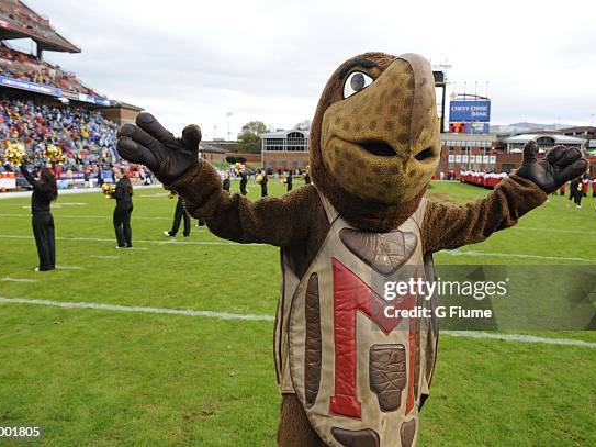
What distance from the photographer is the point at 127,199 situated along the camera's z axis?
9.62 m

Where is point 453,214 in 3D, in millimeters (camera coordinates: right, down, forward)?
(757, -43, 2240)

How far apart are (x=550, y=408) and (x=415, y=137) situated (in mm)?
3051

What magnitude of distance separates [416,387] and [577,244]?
10409 millimetres

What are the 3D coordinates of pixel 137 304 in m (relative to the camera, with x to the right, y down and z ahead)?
(-2.03, 1.03, 5.95)

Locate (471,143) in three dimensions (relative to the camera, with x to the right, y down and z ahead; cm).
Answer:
(2285, -1056, 6068)

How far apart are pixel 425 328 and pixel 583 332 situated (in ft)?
13.9

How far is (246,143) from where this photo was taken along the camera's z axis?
7689cm

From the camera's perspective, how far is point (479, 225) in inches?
89.9

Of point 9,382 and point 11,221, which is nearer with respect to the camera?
point 9,382

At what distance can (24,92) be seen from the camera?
3732 centimetres

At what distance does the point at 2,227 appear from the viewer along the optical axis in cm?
1234

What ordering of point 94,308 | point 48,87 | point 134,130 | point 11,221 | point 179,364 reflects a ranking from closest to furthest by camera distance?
point 134,130 → point 179,364 → point 94,308 → point 11,221 → point 48,87

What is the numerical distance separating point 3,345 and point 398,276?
4454 mm

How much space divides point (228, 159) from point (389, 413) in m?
2.82

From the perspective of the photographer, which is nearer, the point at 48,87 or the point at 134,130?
the point at 134,130

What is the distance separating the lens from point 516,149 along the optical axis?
199 ft

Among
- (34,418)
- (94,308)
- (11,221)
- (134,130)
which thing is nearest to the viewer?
(134,130)

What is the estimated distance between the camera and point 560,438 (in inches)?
125

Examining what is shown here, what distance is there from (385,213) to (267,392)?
2438 mm

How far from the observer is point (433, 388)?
3.82 meters

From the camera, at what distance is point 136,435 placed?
3.21 metres
